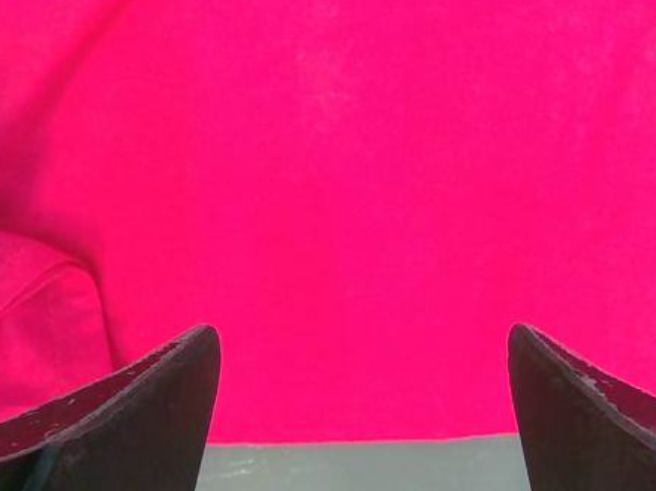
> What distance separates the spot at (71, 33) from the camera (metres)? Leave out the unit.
0.295
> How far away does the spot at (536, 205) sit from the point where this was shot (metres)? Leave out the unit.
0.299
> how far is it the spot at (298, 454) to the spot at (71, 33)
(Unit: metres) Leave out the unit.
0.234
